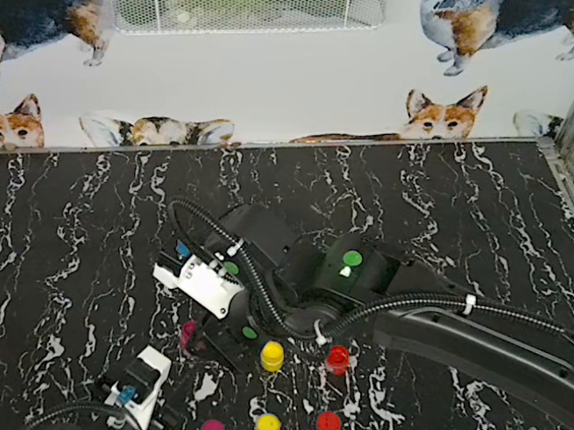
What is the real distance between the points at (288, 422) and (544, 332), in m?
0.497
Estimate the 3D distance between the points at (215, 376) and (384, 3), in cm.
60.0
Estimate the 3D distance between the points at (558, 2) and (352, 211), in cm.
47.6
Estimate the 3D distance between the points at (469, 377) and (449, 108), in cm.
82.5
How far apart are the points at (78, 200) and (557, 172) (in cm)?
88.8
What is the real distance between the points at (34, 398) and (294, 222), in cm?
50.0
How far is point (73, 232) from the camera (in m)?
1.120
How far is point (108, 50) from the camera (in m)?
1.131
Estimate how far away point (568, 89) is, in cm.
119.5
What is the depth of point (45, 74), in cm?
115.9
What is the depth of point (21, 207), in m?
1.162
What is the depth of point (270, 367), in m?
0.943
